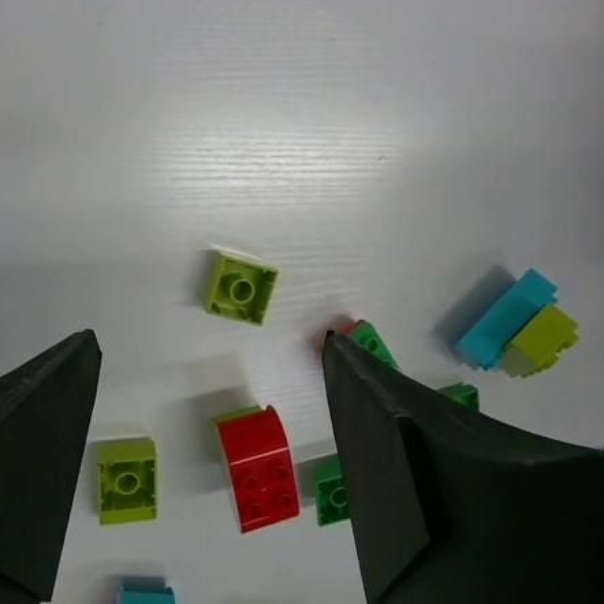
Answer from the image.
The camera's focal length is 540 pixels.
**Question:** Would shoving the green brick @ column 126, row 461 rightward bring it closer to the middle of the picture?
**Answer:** Yes

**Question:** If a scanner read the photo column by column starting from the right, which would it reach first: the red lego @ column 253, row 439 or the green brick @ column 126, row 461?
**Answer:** The red lego

